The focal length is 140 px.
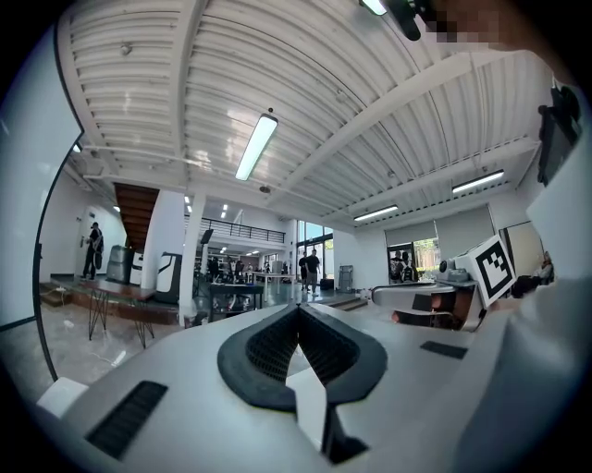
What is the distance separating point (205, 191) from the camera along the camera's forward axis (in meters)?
2.629

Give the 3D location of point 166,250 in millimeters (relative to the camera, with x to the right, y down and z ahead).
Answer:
(-3326, 378, 2797)

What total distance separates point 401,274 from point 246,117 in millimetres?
4686

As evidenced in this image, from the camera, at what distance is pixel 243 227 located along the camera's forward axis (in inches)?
220.89

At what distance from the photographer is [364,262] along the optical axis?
4.921m

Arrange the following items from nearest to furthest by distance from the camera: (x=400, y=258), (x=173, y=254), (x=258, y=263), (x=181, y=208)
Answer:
(x=173, y=254) → (x=400, y=258) → (x=181, y=208) → (x=258, y=263)

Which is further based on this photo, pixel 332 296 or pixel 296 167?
pixel 332 296

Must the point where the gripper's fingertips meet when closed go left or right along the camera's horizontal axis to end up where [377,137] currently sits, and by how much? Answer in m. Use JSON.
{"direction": "right", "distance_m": 1.110}

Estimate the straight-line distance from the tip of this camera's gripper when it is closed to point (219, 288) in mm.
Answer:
2688

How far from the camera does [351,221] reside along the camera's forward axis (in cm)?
477.0

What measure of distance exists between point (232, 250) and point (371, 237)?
234.82 inches

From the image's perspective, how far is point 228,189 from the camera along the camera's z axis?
9.533 feet

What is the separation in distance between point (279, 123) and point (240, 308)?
3239 mm

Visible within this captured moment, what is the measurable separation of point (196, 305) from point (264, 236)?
3729 mm

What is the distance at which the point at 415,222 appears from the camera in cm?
374.1

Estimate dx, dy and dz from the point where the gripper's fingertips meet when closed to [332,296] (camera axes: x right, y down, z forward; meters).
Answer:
(1.228, 2.042, 4.442)

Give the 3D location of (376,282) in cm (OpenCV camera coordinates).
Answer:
(287.9, 166.9, 449.3)

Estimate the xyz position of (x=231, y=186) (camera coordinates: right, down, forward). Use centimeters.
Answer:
(-146.1, -112.3, 285.9)

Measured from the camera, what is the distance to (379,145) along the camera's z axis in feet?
5.438

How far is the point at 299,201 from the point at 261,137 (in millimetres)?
2283

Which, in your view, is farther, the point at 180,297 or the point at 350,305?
the point at 350,305

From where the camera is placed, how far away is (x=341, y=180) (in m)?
2.605

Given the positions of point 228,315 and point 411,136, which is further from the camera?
point 228,315

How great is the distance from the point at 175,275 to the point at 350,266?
5.460 meters

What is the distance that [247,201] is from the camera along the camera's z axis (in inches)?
124.14

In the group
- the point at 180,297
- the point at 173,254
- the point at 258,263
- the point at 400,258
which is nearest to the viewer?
the point at 180,297

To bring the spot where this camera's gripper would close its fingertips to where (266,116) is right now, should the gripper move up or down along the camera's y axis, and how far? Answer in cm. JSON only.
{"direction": "up", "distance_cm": 123.9}
